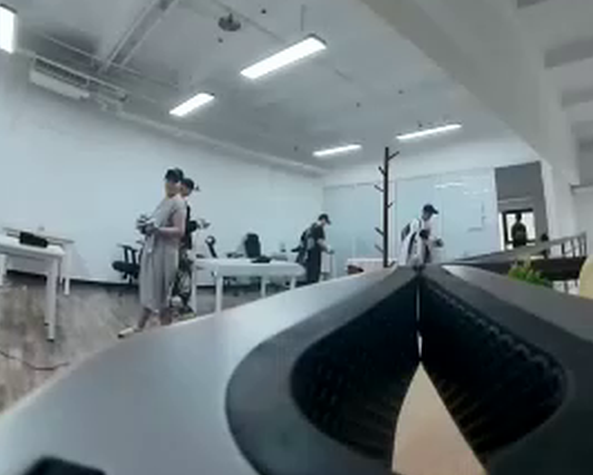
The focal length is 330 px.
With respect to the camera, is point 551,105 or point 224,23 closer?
point 224,23

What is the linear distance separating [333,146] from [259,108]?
6.102 feet

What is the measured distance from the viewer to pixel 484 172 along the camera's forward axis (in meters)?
5.667

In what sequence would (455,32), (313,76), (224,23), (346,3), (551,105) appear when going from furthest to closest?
(313,76), (551,105), (346,3), (224,23), (455,32)

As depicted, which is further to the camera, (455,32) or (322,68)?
(322,68)

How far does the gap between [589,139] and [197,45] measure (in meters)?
7.825

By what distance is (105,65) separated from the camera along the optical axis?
16.463 ft

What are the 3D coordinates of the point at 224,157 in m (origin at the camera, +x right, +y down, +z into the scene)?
(-1.607, -1.655, 7.500)

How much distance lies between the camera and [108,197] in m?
6.257

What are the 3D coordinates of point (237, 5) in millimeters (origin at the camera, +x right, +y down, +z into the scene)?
(-908, -2694, 3597)

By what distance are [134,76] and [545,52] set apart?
699.7 cm

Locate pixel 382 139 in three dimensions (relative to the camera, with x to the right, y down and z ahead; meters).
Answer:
(1.773, -2.044, 6.885)

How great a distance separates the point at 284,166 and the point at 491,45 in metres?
6.595

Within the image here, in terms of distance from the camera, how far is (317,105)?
6538 millimetres

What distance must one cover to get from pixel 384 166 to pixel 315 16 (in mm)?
2639

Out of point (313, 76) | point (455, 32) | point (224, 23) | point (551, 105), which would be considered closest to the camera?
point (455, 32)

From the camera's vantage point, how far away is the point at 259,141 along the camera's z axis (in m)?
7.366

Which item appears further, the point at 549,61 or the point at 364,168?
the point at 364,168

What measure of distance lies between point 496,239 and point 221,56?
18.633ft

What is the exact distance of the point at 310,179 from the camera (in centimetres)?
848.6

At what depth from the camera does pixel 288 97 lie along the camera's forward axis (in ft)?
20.460

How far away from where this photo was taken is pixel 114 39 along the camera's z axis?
4423 millimetres

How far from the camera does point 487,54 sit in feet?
6.170
